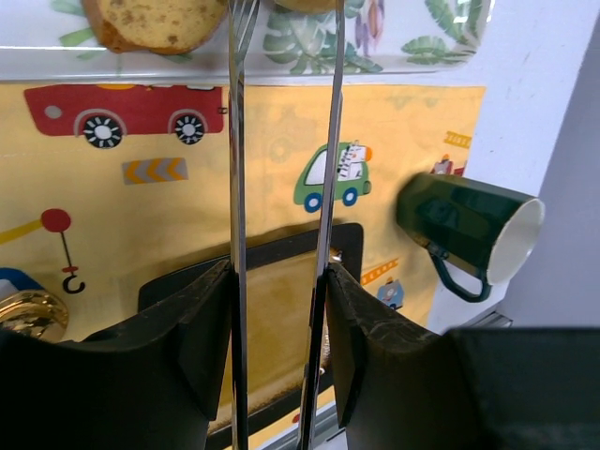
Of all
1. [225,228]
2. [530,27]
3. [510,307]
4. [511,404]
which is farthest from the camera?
[510,307]

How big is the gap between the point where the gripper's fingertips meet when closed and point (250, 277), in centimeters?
14.5

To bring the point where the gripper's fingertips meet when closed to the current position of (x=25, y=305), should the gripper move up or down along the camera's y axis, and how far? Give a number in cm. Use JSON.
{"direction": "down", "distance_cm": 2.1}

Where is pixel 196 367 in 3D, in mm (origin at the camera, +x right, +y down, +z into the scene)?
(-26, 38, 100)

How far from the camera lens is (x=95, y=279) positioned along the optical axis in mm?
225

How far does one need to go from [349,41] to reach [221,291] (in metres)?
0.22

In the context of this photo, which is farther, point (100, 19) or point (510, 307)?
point (510, 307)

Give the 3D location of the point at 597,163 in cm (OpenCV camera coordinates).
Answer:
(47.0, -10.0, 56.2)

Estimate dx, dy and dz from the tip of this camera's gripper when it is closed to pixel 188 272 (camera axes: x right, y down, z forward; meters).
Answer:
(-0.062, 0.011, 0.087)

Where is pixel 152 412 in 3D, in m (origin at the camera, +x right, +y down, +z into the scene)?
(-0.027, 0.035, 0.070)

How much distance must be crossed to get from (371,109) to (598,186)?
49.1cm

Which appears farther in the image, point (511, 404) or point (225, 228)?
point (225, 228)

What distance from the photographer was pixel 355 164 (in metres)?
0.32

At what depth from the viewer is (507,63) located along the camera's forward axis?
0.40 metres

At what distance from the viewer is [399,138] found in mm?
342

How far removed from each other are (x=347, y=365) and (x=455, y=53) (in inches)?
13.21

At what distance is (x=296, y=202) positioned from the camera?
29.8cm

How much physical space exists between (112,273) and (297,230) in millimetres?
145

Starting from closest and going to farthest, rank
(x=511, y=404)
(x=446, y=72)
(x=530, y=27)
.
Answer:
1. (x=511, y=404)
2. (x=446, y=72)
3. (x=530, y=27)

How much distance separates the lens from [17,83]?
16.9cm

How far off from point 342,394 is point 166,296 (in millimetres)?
158

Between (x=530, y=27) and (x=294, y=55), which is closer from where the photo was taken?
(x=294, y=55)

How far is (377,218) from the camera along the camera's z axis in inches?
14.53

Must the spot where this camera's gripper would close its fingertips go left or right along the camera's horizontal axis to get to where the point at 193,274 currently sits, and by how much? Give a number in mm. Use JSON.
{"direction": "left", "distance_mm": 59}

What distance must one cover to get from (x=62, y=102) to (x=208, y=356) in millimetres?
153

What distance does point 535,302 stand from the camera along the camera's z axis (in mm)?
695

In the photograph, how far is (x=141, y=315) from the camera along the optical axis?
3.60 inches
